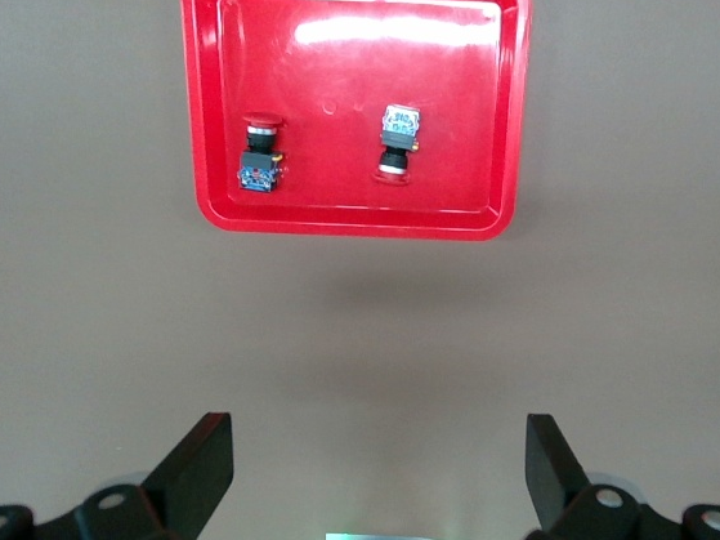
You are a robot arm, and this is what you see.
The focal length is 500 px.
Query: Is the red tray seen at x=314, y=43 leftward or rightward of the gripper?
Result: Left
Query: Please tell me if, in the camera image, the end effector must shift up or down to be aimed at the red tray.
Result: Up
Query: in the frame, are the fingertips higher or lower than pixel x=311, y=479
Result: Higher
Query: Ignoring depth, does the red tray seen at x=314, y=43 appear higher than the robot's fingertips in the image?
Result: Yes
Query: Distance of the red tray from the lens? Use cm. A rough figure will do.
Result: 50 cm
